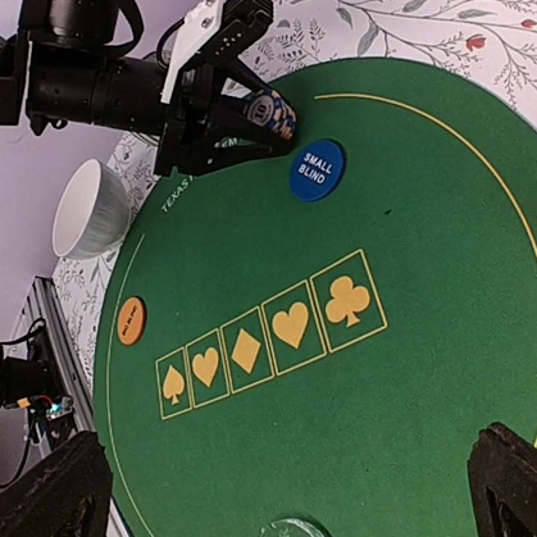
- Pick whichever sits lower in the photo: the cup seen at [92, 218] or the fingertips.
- The fingertips
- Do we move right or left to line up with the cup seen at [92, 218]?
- Left
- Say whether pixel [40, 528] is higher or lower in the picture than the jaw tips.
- Lower
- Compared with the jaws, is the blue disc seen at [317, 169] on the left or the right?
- Right
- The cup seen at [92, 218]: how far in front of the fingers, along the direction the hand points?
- 33.1 centimetres
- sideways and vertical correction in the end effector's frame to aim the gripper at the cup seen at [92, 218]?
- Left: 19.9 centimetres, down: 7.8 centimetres
